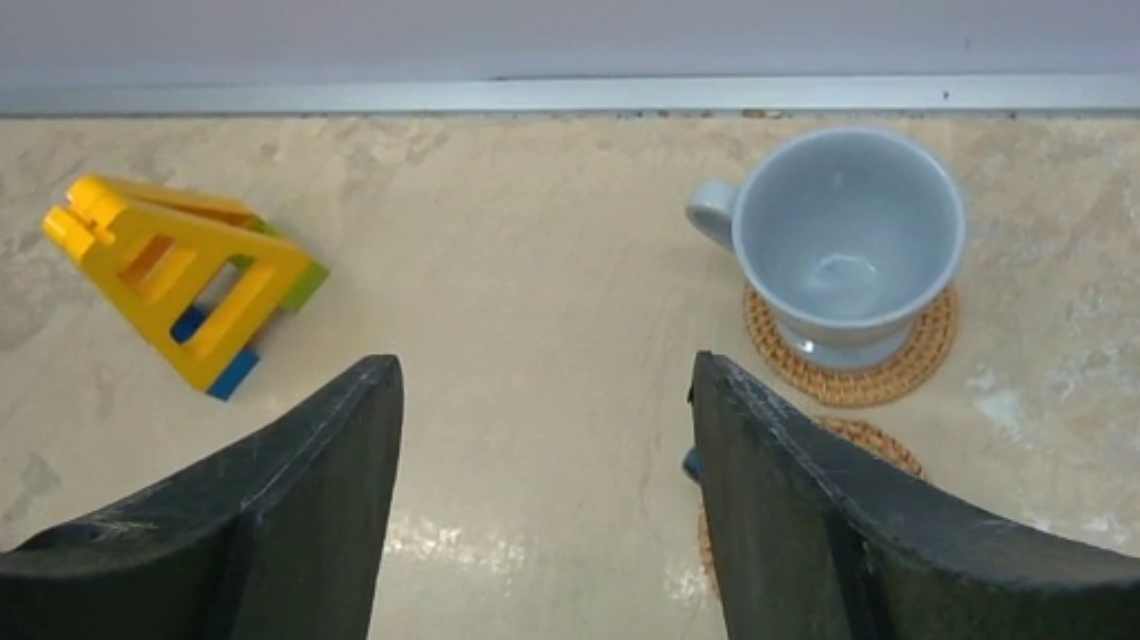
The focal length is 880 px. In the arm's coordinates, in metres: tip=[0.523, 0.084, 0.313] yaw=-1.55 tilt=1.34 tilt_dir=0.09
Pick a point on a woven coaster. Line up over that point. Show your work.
Woven coaster: pixel (873, 386)
Spot straight below the gripper: (720, 576)
Error right in the picture ≈ 0.078 m
Error up in the picture ≈ 0.081 m
Picture right, in the arm's axes = (cos(yaw), sin(yaw)) = (cos(-1.55), sin(-1.55)) = (0.021, -1.000)
Picture up, in the arm's axes = (-sin(yaw), cos(yaw)) = (1.000, 0.021)
Move = error right · picture right + error up · picture up = 0.078 · (0.021, -1.000) + 0.081 · (1.000, 0.021) = (0.083, -0.076) m
New position = tip + move = (0.523, 0.084) + (0.083, -0.076) = (0.606, 0.008) m
Distance to move = √(0.083² + (-0.076)²) = 0.113 m
Lined up before moving (within 0.02 m)? 0.113 ≥ 0.02, so no
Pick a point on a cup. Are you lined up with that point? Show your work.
Cup: pixel (848, 230)
Spot straight below the gripper: (720, 576)
Error right in the picture ≈ 0.074 m
Error up in the picture ≈ 0.138 m
Picture right, in the arm's axes = (cos(yaw), sin(yaw)) = (cos(-1.55), sin(-1.55)) = (0.021, -1.000)
Picture up, in the arm's axes = (-sin(yaw), cos(yaw)) = (1.000, 0.021)
Move = error right · picture right + error up · picture up = 0.074 · (0.021, -1.000) + 0.138 · (1.000, 0.021) = (0.140, -0.071) m
New position = tip + move = (0.523, 0.084) + (0.140, -0.071) = (0.663, 0.013) m
Distance to move = √(0.140² + (-0.071)²) = 0.157 m
Lined up (within 0.02 m)? 0.157 ≥ 0.02, so no
